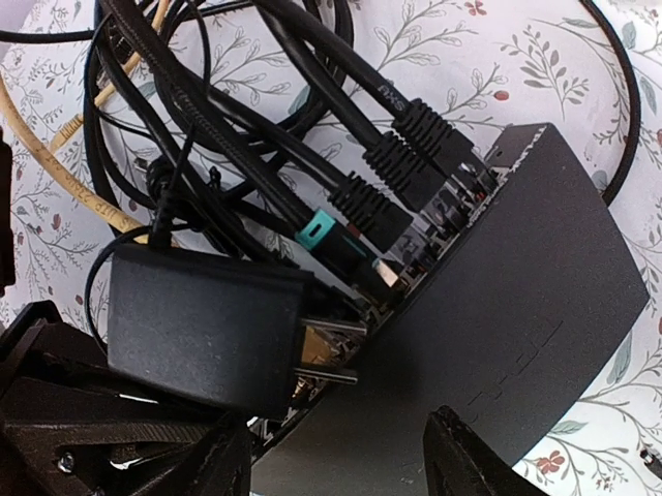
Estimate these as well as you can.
Would moving the switch seen at (516, 311) leftward in the camera view bring it horizontally closer to the black power adapter seen at (197, 331)? Answer: Yes.
Setting something down next to the switch seen at (516, 311) but not between the black power adapter seen at (197, 331) and the switch seen at (516, 311), which side of the switch seen at (516, 311) should it go, left or right? Answer: Right.
